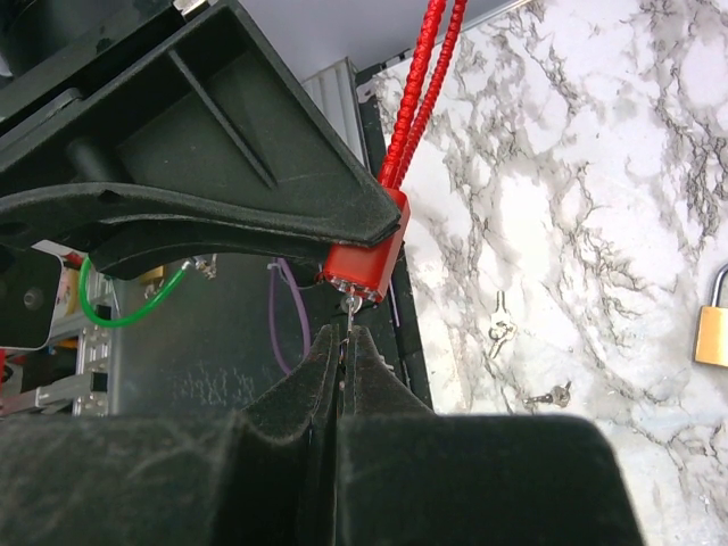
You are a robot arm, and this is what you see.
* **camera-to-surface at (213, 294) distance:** 67 cm
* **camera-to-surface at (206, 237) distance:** 17 cm
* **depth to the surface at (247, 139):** 13 cm
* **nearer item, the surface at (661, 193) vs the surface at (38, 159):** the surface at (38, 159)
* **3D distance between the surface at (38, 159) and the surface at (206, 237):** 6 cm
